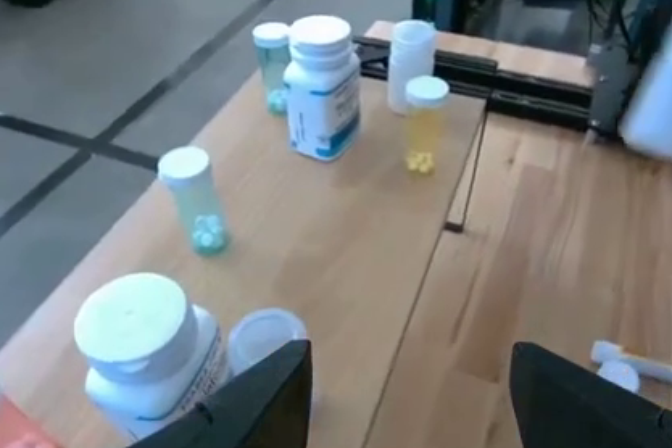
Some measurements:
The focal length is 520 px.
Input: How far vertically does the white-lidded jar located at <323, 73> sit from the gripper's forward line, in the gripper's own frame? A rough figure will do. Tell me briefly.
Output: A correction of 0.06 metres up.
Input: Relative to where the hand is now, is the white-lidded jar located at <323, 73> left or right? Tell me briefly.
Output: Left.
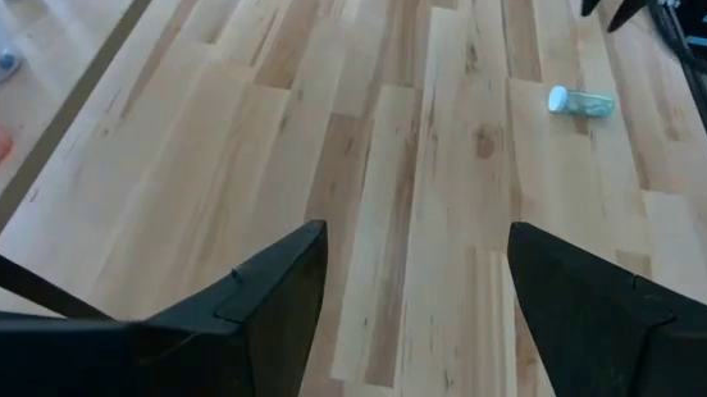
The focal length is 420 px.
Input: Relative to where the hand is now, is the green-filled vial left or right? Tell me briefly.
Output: Right.
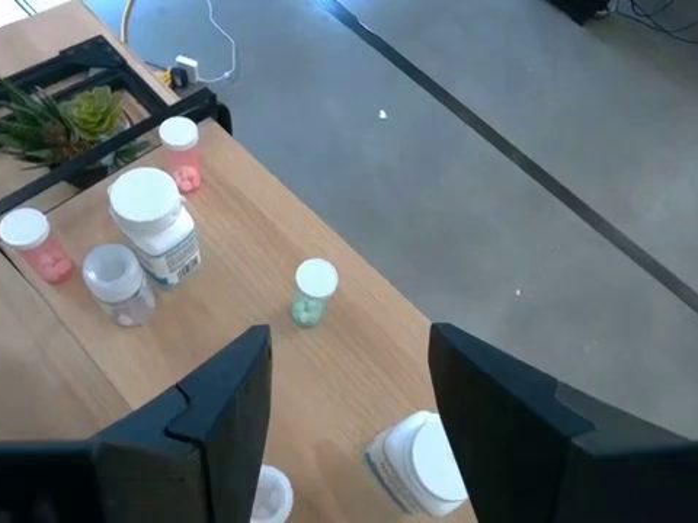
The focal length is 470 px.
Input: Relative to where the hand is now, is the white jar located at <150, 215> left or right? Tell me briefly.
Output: Left.
